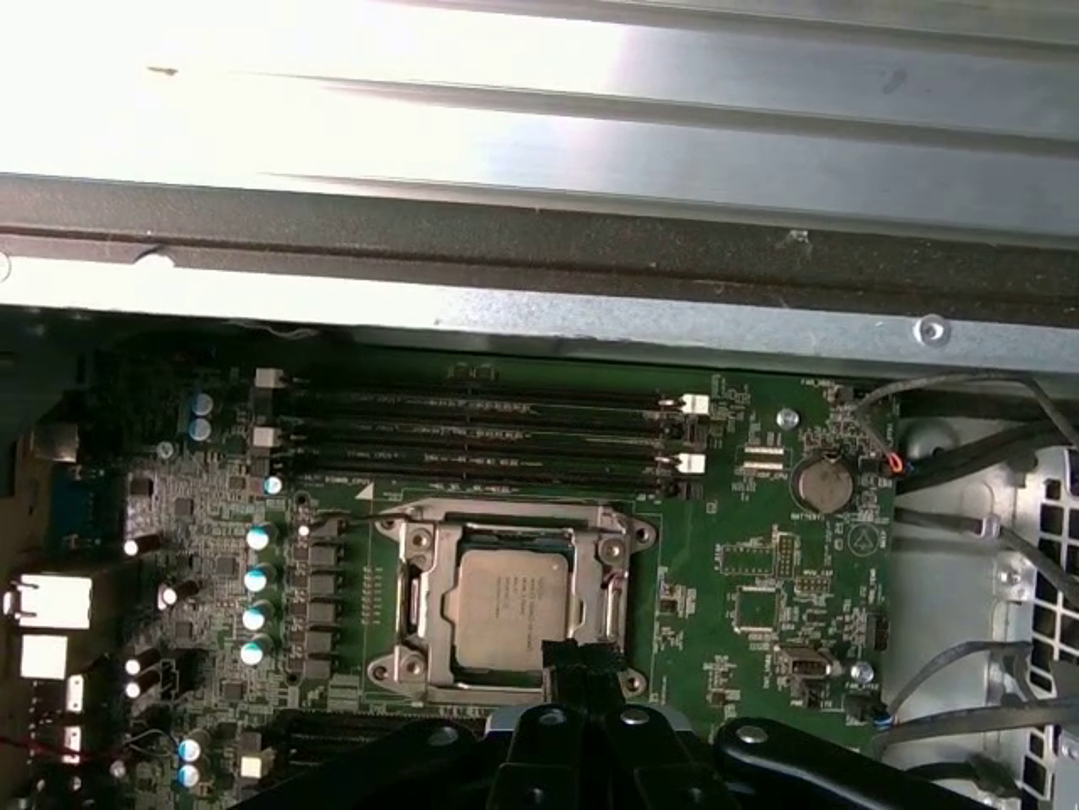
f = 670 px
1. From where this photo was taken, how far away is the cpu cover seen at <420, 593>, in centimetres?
24 cm
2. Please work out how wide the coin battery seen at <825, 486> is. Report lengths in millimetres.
24 mm
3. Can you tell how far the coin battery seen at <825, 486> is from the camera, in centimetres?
24 cm
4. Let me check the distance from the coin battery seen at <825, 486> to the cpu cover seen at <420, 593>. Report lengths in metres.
0.15 m
